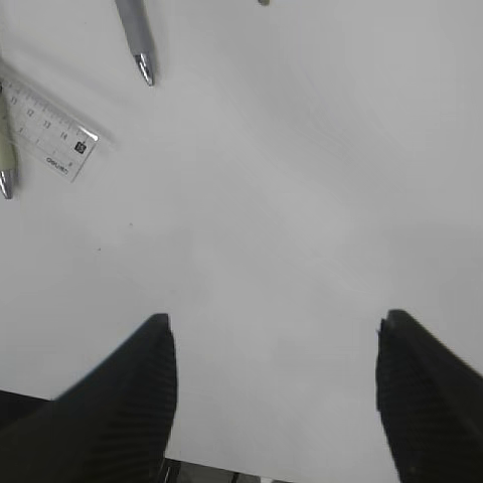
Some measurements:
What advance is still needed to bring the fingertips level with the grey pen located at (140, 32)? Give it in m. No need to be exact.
Roughly 0.17 m

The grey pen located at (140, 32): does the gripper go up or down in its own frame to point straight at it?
Up

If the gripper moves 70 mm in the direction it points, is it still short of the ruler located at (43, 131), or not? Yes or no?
Yes

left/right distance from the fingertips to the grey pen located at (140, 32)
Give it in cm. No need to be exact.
6 cm to the left

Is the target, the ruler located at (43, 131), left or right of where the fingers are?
Left

